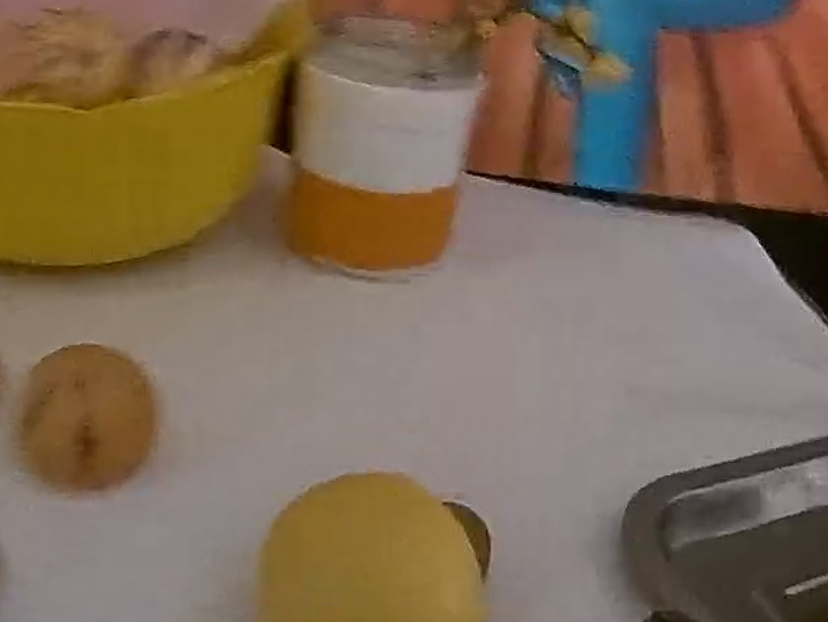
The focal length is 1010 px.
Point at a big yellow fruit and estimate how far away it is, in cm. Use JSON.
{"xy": [373, 588], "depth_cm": 22.9}
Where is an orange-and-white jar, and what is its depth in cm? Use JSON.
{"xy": [391, 154], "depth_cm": 41.9}
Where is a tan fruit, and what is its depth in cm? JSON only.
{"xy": [86, 414], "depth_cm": 30.0}
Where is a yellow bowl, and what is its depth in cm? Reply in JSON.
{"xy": [72, 167], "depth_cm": 36.5}
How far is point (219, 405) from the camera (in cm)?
35.9
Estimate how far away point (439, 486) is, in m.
0.33
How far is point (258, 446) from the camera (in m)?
0.34
